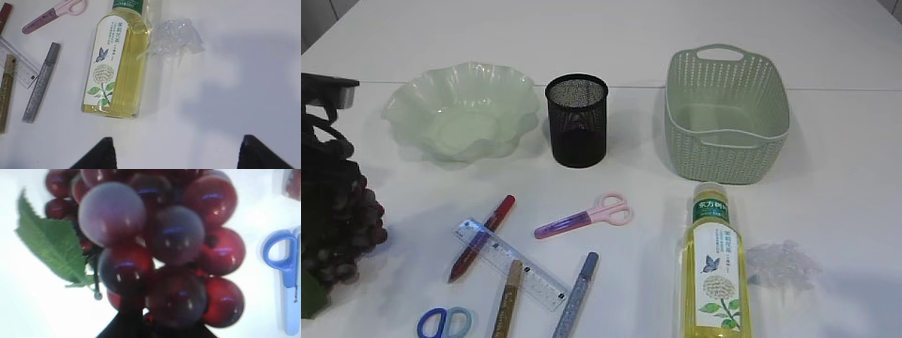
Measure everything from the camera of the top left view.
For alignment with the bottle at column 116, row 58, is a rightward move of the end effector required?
no

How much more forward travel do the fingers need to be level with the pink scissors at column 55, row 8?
The pink scissors at column 55, row 8 is 37.1 centimetres ahead.

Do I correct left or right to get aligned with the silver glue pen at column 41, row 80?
Easy: left.

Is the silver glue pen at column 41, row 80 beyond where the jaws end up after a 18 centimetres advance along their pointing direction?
yes

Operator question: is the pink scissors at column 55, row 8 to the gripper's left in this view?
yes

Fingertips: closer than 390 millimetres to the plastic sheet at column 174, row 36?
yes

